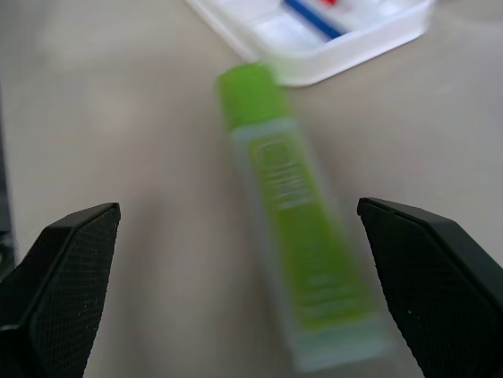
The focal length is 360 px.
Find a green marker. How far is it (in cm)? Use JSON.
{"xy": [333, 328], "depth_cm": 9.0}
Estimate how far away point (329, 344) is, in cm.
8.9
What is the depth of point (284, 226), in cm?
10.6
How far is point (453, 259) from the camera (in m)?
0.063
